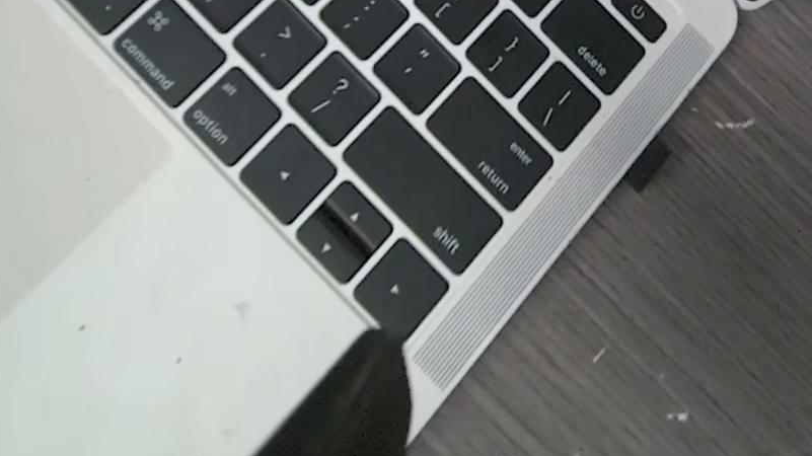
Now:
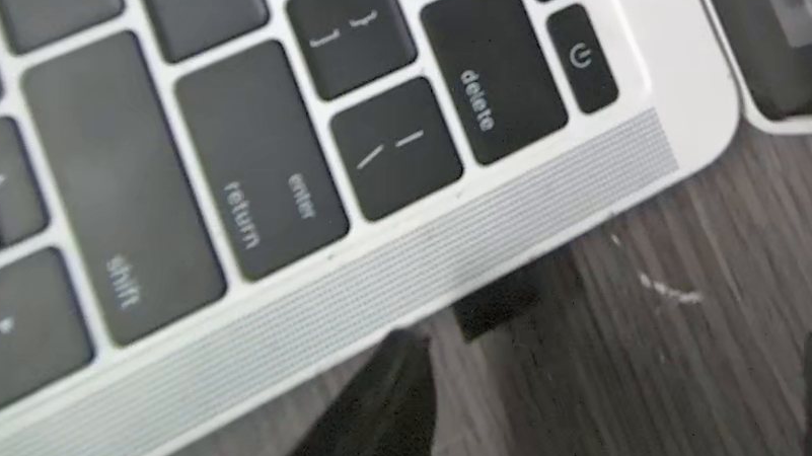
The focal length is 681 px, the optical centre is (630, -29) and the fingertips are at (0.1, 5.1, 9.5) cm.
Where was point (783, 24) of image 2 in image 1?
out of view
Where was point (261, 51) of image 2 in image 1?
[463, 86]
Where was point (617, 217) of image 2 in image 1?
[690, 95]
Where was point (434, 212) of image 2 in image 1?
[593, 131]
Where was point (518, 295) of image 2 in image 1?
[654, 159]
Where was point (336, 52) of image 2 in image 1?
[504, 69]
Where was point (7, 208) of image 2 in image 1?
[367, 229]
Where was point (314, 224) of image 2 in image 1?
[533, 165]
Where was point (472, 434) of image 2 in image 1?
[659, 248]
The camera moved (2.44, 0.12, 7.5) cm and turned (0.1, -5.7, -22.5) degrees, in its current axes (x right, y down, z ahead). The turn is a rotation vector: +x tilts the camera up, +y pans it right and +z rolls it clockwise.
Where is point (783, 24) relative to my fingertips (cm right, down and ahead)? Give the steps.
Match in image 1: out of view, so can't triangulate
Depth ≈ 10.1 cm
Right of the camera = (x - centre x) * depth / focal length = (783 - 630) * 10.1 / 681 = 2.3 cm
Down from the camera = (y - centre y) * depth / focal length = (24 - (-29)) * 10.1 / 681 = 0.8 cm
Offset = (right, down, depth) - fingertips = (2.3, 0.8, 10.1) - (0.1, 5.1, 9.5) = (2.2, -4.3, 0.6) cm
Is that point where the fingertips would close? no
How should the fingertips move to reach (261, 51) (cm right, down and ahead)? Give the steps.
Match in image 1: (463, 86)
Lens distortion: small
Corrected for the turn = (463, 86) rotated by (-0.1, 5.7, 22.5) degrees = (501, 27)
Disparity in x = 501 - 261 = 240 px
Pixels from centre = 501 - 630 = -129 px
Depth = (focal length * move right - pixels from centre * move ahead) / disparity = (681 * 2.44 - (-129) * 7.5) / 240 = (1661.64 - (-967.5)) / 240 = 2629.14 / 240 = 11.0 cm
Right of the camera = (x - centre x) * depth / focal length = (261 - 630) * 11.0 / 681 = -6.0 cm
Down from the camera = (y - centre y) * depth / focal length = (51 - (-29)) * 11.0 / 681 = 1.3 cm
Offset = (right, down, depth) - fingertips = (-6.0, 1.3, 11.0) - (0.1, 5.1, 9.5) = (-6.1, -3.8, 1.5) cm
Is that point where the fingertips would close? no
